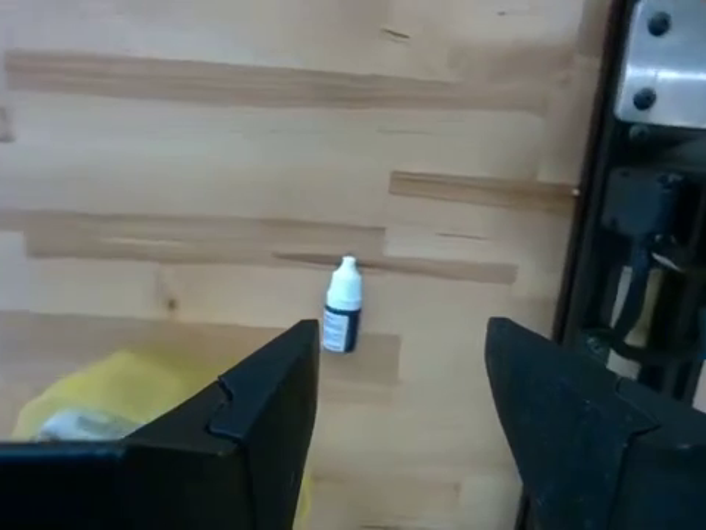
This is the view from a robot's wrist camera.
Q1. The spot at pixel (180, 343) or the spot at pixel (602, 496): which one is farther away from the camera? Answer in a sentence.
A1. The spot at pixel (180, 343) is further away.

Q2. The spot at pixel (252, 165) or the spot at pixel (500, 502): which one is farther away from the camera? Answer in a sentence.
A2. The spot at pixel (500, 502) is further away.

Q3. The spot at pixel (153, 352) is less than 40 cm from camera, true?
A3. Yes.

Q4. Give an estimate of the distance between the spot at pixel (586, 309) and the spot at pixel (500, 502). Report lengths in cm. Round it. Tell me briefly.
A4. Approximately 14 cm.

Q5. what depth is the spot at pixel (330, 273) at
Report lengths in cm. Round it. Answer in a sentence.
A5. I'd say 25 cm.

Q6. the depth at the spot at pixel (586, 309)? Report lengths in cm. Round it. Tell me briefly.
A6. Estimated at 23 cm.

